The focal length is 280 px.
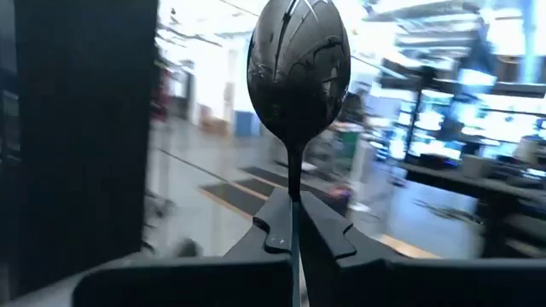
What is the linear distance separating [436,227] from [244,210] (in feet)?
6.89

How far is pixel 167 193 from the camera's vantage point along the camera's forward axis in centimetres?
302.7

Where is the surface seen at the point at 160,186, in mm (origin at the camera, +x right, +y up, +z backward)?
(-1323, -349, -3186)

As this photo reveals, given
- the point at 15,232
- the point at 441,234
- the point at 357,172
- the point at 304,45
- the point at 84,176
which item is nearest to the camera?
the point at 304,45

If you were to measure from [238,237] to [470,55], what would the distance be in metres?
1.95

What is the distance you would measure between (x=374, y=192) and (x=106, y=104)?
355.8 centimetres

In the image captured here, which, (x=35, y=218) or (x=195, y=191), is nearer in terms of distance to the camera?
(x=35, y=218)

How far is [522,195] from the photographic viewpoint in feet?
2.86

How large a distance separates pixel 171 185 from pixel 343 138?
2.73 m

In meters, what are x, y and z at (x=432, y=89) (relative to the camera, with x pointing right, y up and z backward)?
(0.623, 0.265, -1.084)

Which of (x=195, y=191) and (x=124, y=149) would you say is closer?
(x=124, y=149)

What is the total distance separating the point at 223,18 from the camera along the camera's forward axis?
4.09m

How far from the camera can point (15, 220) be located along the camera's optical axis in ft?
3.07

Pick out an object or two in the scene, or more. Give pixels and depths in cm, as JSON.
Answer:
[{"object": "dark bowl", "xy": [298, 63], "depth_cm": 9.2}]

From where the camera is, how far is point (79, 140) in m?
1.05

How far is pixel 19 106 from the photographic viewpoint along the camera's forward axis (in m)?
0.88

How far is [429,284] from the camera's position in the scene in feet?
0.12

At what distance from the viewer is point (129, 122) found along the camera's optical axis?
120.5cm
